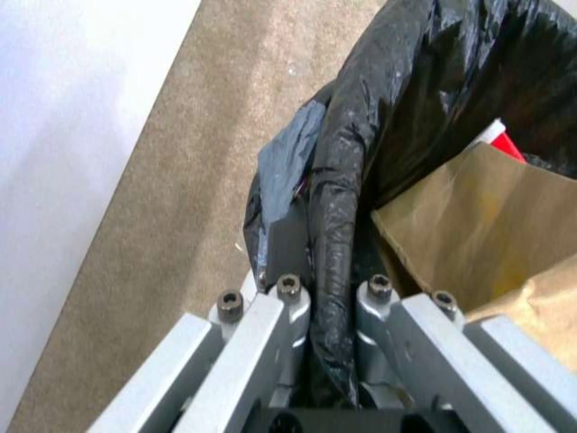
Operator: Depth reading at pixel (183, 62)? Roughly is fine.
Robot: The camera is 55 centimeters from pixel (183, 62).
Operator: Estimate the camera's range to pixel (154, 165). Roughly is fine.
Robot: About 48 centimeters from the camera.
Operator: Less than 20 centimeters between the lens and pixel (135, 358)?
Robot: no
Operator: i need the depth for pixel (208, 287)
Roughly is fine.
Robot: Close to 45 centimeters.
Operator: Estimate depth: pixel (287, 26). Roughly is fine.
Robot: 68 centimeters.
Operator: Guess how far pixel (149, 187) is from the lens. Roughly is fine.
Robot: I'd estimate 47 centimeters.
